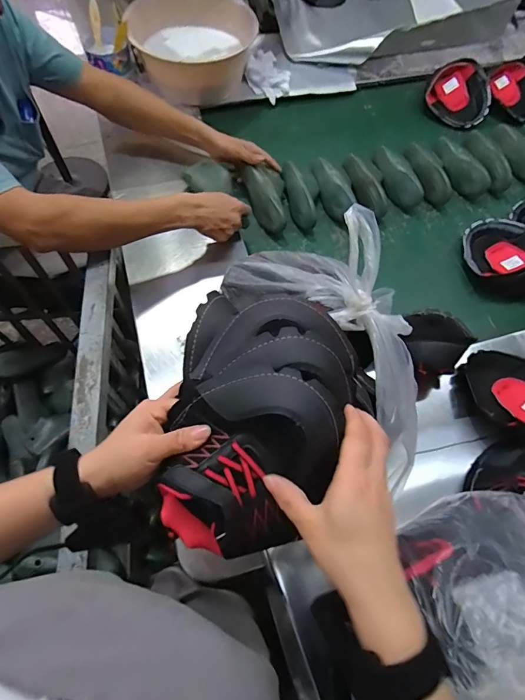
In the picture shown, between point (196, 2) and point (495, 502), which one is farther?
point (196, 2)

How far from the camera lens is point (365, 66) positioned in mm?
1093

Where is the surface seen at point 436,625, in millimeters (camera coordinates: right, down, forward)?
(167, 264, 381)

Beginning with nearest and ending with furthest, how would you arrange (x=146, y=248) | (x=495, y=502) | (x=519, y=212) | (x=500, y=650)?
1. (x=500, y=650)
2. (x=495, y=502)
3. (x=146, y=248)
4. (x=519, y=212)

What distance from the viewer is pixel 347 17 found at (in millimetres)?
1200

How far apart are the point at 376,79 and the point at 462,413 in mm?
962

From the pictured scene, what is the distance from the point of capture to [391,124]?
109.8 centimetres

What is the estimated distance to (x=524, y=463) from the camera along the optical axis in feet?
2.05

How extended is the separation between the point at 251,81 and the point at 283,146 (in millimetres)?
174

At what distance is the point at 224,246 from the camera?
82.2cm

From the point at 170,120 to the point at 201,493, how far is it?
2.789 feet

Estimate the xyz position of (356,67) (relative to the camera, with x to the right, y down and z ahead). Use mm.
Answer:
(260, -777, 1092)

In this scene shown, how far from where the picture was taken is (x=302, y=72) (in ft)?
3.61

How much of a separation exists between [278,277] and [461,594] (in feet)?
1.36

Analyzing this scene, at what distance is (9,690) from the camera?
18.7 cm

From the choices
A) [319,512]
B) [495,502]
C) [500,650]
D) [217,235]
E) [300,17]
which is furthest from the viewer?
[300,17]

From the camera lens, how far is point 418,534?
0.48 m

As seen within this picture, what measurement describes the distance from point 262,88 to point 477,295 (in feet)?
2.46

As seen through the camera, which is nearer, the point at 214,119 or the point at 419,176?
the point at 419,176

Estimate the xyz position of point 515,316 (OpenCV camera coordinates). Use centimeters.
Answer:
(52.0, -6.8, 81.4)

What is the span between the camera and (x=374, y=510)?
0.28 m

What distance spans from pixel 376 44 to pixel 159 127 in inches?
24.45

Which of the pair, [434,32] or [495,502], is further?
[434,32]
